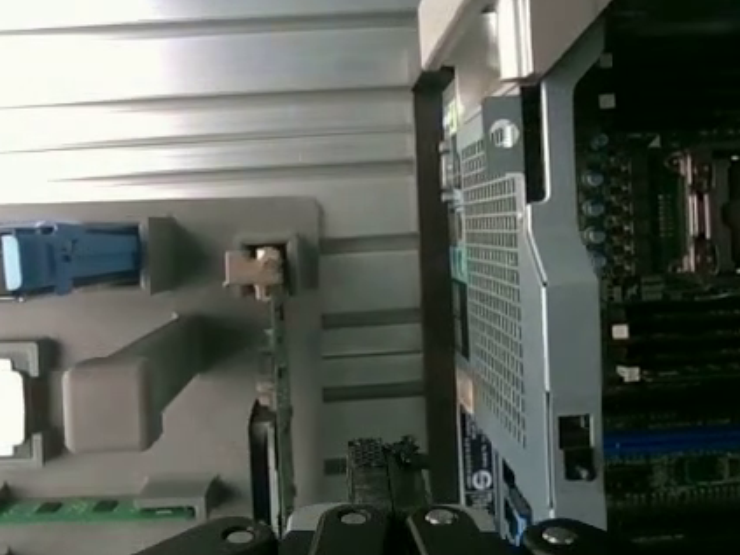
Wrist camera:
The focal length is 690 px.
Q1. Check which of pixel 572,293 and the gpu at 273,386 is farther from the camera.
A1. the gpu at 273,386

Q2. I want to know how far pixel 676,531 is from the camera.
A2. around 36.9 centimeters

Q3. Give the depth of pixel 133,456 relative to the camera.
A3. around 36.5 centimeters

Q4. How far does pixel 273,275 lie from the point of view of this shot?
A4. around 24.3 centimeters

